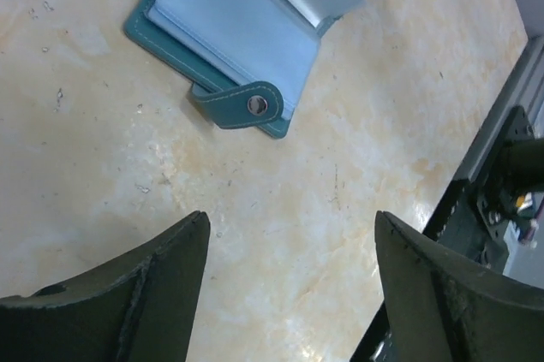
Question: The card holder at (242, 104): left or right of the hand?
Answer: left

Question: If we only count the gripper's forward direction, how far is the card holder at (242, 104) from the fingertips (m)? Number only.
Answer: 0.058

